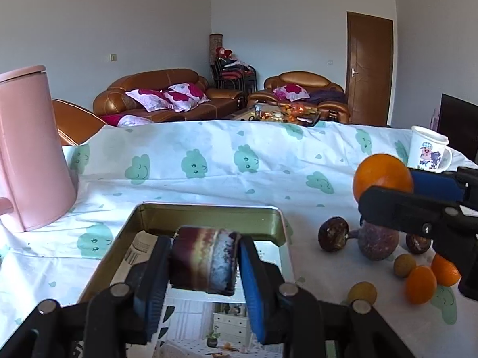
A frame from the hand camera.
**How wide is the striped brown-and-cream cake roll slice, for grasping purposes (inches)? Digits only.**
1.2

**the pink kettle vs the striped brown-and-cream cake roll slice, which is further away**
pink kettle

